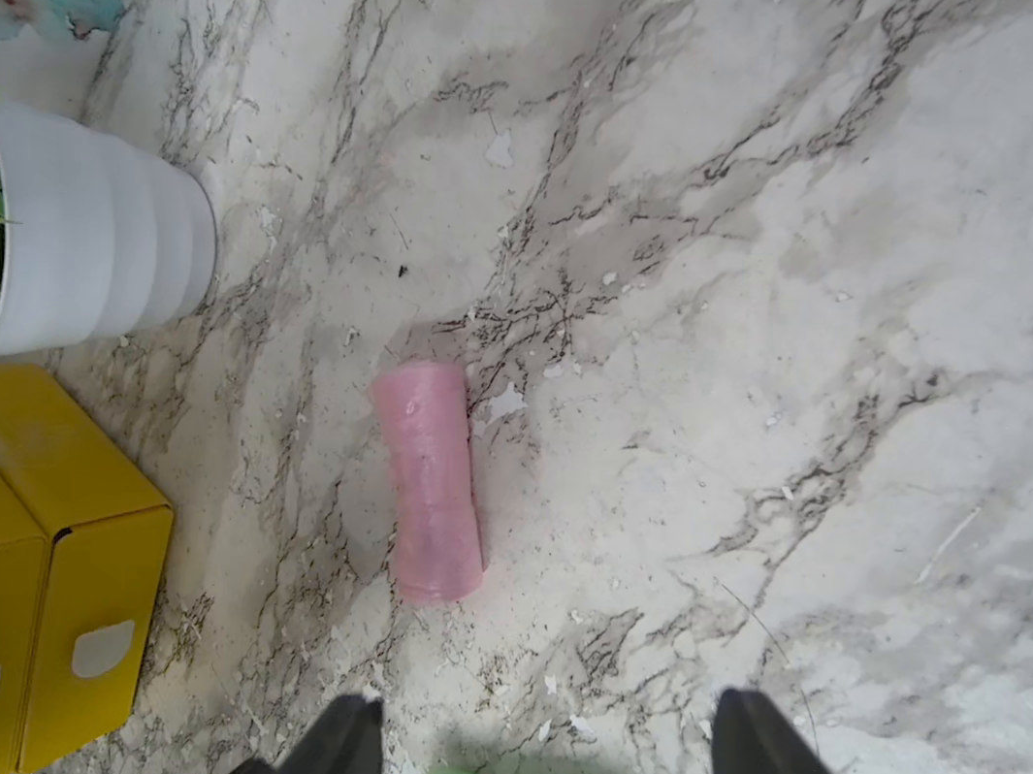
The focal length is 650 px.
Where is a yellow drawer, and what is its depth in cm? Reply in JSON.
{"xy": [101, 512], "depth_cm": 41.2}
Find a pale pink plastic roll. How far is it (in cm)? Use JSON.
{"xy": [418, 396], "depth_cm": 29.2}
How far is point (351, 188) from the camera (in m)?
0.347
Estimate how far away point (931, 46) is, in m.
0.210
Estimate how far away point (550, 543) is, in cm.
29.6
